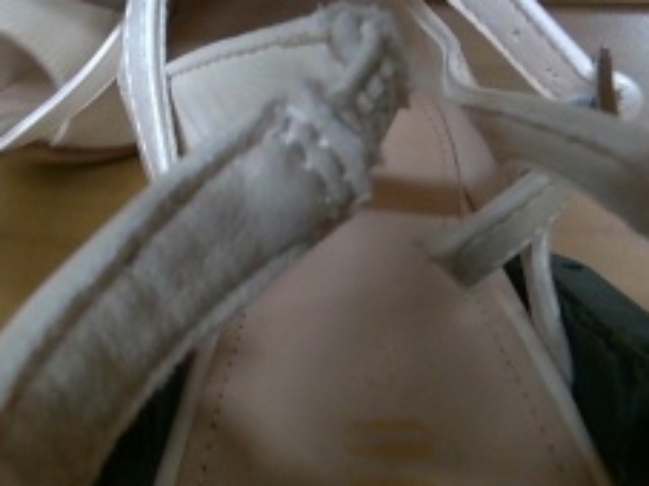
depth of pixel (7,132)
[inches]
Approximately 5.9 inches.

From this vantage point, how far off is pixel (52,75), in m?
Approximately 0.161 metres.

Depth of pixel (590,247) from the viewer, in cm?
Approximately 17.8 centimetres.

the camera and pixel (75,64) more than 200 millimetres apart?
No.

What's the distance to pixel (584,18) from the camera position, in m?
Approximately 0.251 metres.

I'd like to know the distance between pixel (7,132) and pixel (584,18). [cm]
Approximately 21.7 centimetres.

